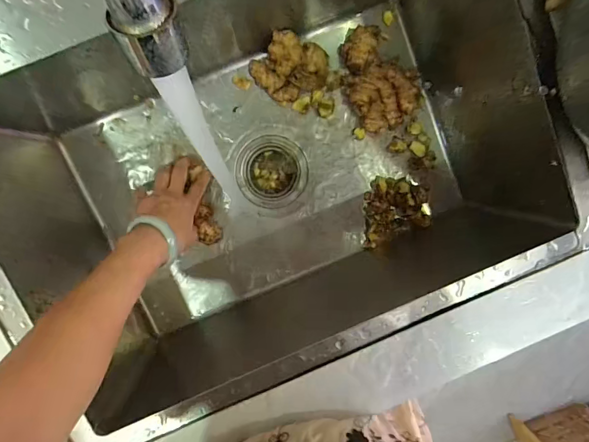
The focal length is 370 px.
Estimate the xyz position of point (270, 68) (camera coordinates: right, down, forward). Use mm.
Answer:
(-34, -216, 530)

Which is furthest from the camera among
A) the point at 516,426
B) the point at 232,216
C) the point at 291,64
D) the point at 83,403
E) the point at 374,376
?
the point at 516,426

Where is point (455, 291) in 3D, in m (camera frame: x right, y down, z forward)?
(0.171, 0.075, 0.396)

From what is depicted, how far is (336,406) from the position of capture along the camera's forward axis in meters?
0.401

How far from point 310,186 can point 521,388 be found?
4.872ft

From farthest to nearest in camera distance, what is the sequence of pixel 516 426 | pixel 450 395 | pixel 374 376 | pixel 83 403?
pixel 450 395, pixel 516 426, pixel 374 376, pixel 83 403

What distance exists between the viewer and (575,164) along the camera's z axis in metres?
0.388

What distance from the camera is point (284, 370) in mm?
394

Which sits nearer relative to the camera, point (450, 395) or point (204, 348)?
point (204, 348)

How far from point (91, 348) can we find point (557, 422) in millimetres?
1516

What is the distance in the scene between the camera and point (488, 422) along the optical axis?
1549mm

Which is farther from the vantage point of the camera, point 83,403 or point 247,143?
point 247,143

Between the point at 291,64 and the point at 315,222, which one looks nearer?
the point at 291,64

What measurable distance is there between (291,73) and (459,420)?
5.430 ft

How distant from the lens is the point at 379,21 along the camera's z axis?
0.556 m

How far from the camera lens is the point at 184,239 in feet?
1.573

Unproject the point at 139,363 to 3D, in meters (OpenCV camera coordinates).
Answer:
(-0.217, 0.199, 0.522)

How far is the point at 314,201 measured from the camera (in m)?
0.587

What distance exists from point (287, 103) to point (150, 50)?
0.450 metres

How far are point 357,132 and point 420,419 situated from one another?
0.466 m

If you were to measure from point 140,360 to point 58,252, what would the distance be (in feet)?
0.720

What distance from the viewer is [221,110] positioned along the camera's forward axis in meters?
0.550

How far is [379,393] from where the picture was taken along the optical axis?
0.401m
